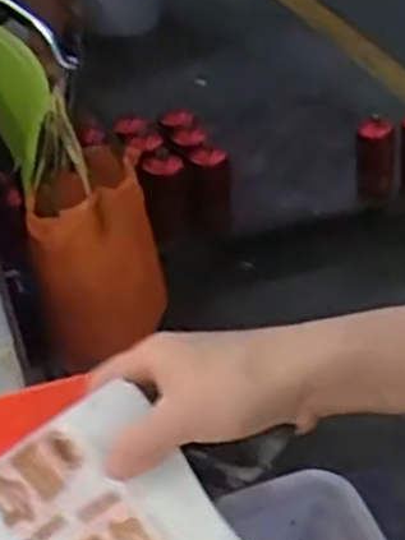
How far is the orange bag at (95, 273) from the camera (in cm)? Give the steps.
Opposite edges: (84, 150), (128, 348)
Real size ≈ 23.4 cm
Size in the image = √((128 - 84)² + (348 - 150)²) = 203 px
Focal length ≈ 870 px
Depth = focal length × real size / size in the image = 870 × 23.4 / 203 = 100.3 cm
